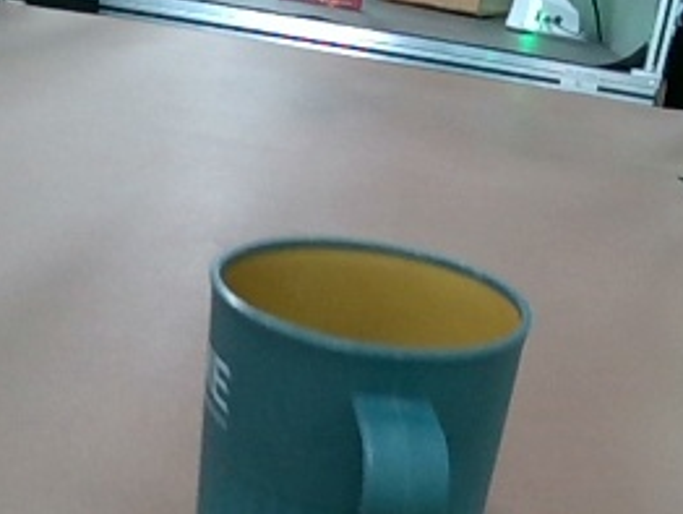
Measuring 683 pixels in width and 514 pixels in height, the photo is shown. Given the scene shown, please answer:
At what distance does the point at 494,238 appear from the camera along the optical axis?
2.243 ft

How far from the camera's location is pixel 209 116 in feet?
3.114

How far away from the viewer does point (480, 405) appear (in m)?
0.230

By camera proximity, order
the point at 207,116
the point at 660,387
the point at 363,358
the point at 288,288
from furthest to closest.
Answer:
1. the point at 207,116
2. the point at 660,387
3. the point at 288,288
4. the point at 363,358

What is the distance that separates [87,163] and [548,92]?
0.938m

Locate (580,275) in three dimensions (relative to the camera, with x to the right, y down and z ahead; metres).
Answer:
(0.149, 0.012, 0.631)

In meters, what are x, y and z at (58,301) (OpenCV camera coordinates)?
(-0.129, 0.021, 0.467)

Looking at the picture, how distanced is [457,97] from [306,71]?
0.198 metres

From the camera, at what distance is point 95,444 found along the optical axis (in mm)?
348

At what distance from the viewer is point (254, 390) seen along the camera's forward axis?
0.229 meters

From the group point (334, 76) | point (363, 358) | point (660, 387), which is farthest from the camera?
point (334, 76)

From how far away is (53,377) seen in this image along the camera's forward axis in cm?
39.2

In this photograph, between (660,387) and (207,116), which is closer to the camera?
(660,387)

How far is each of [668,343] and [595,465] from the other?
0.550ft

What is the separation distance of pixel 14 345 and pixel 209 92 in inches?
27.16

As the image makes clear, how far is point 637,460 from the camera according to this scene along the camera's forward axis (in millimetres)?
392

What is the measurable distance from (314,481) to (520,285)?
0.381 metres

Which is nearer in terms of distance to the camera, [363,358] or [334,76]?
[363,358]

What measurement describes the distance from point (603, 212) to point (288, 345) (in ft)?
2.046

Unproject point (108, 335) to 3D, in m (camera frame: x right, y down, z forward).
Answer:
(-0.101, 0.034, 0.438)

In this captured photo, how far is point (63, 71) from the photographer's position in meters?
1.066

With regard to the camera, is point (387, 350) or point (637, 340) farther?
point (637, 340)

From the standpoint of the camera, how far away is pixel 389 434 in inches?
8.07
